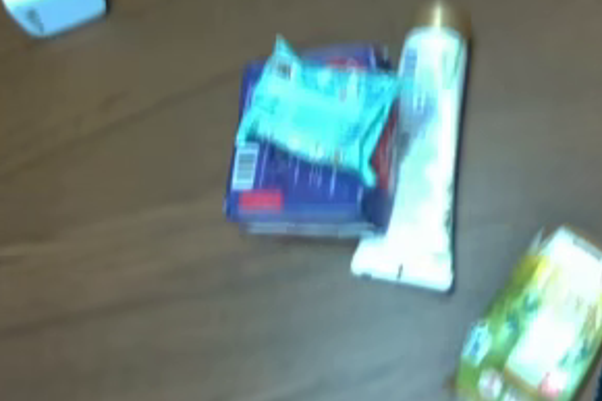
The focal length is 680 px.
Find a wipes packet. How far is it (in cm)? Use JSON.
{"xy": [320, 107], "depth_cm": 47.6}
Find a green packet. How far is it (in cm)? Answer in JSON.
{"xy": [542, 329], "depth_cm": 41.9}
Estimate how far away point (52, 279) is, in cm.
58.3
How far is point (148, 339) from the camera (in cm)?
53.8
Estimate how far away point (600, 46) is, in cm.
51.9
